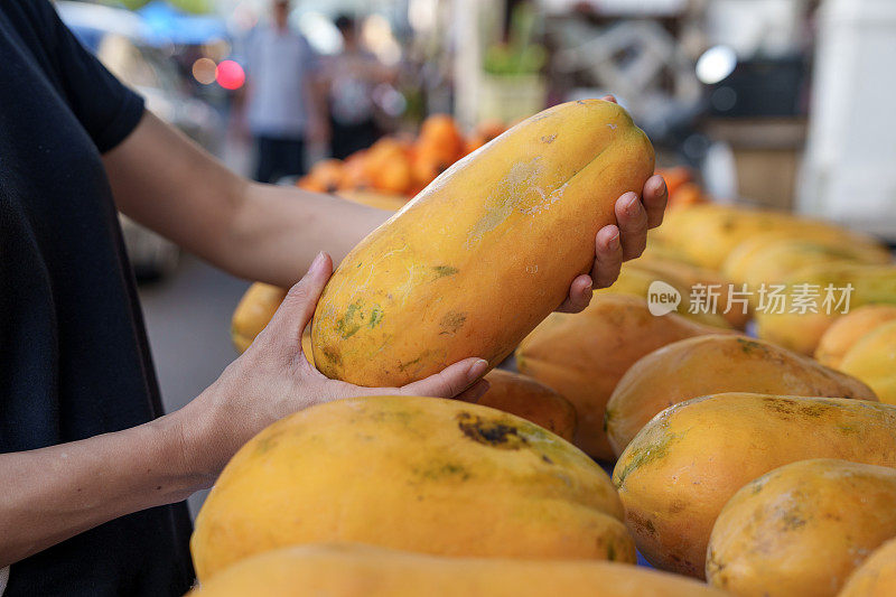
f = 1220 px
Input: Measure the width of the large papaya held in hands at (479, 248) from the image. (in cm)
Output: 12.9 centimeters.
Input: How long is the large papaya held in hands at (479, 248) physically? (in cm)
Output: 29.5 centimeters.
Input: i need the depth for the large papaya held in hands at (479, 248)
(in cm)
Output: 89.9 centimeters.
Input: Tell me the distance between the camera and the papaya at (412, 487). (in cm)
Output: 69.4 centimeters.
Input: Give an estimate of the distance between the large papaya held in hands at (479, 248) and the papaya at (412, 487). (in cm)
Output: 25.5 centimeters.
